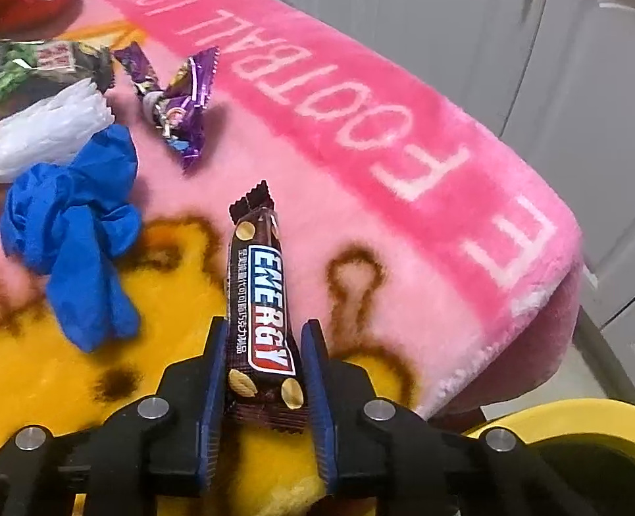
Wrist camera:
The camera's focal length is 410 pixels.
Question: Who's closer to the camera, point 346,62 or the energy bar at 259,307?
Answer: energy bar at 259,307

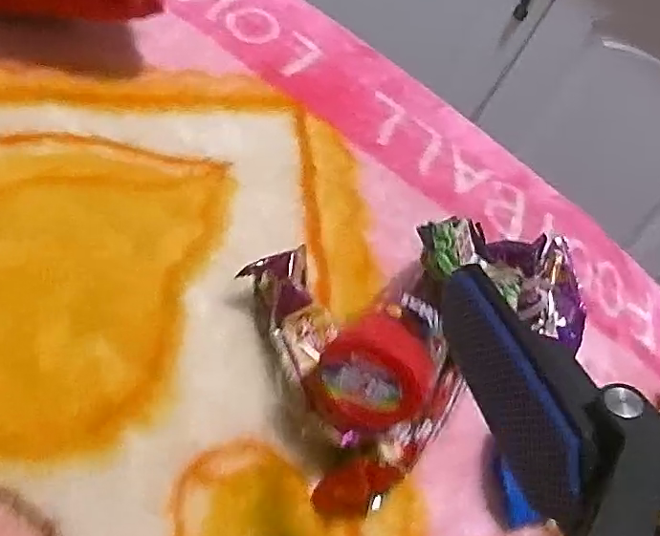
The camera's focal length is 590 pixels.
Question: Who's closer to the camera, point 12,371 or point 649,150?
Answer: point 12,371

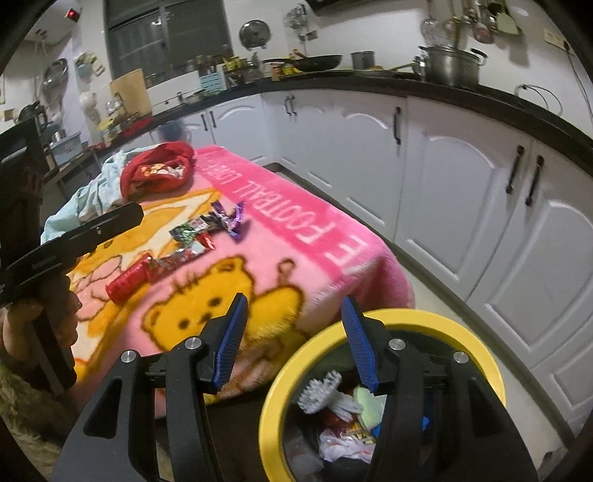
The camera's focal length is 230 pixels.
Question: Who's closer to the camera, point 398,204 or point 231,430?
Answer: point 231,430

